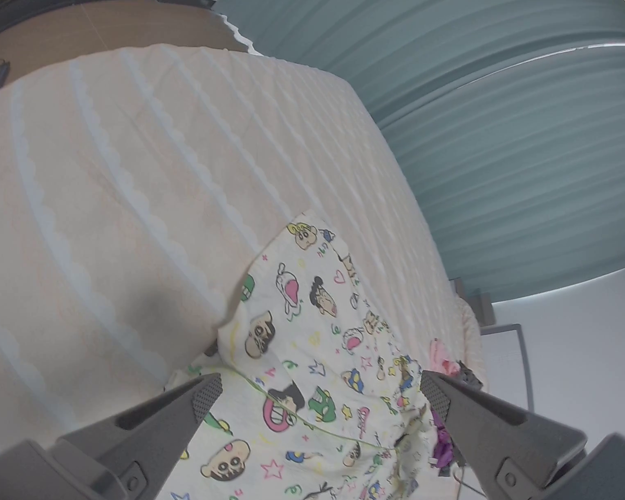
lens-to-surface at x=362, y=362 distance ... 31 cm
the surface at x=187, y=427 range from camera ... 6 cm
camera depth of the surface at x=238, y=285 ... 20 cm
